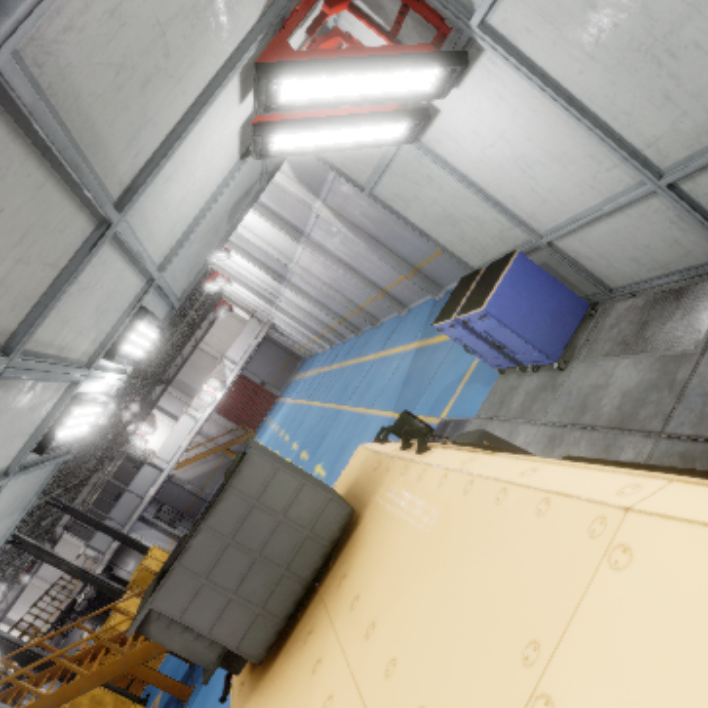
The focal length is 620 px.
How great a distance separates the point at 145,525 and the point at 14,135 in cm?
4632

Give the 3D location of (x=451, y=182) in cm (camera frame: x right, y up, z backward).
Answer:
(110, 189, -682)

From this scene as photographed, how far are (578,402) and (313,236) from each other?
14680 mm

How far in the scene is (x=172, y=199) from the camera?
4.98 metres

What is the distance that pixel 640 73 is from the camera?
3958 mm

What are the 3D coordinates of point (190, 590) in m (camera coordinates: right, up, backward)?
(-0.63, -0.93, -2.54)

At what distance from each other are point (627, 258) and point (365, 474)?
4249 millimetres

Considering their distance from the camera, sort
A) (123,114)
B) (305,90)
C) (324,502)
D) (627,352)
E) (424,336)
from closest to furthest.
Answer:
(324,502), (123,114), (305,90), (627,352), (424,336)

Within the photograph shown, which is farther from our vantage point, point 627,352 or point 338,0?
point 627,352

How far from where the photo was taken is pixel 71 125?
113 inches

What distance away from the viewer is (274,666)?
2.58m

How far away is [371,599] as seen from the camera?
6.74 feet

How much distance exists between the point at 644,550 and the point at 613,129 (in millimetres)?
4314

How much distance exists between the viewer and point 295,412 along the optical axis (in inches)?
1335

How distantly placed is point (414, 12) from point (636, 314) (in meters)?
3.50

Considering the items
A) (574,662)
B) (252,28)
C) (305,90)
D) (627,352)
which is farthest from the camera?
(627,352)

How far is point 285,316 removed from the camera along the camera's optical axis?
3829 centimetres

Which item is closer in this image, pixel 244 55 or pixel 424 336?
pixel 244 55

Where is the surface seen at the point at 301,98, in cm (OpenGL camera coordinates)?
(-38, 197, -491)

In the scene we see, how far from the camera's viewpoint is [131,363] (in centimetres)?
709

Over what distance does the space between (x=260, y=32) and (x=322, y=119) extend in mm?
1392

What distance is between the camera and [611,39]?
12.7 ft
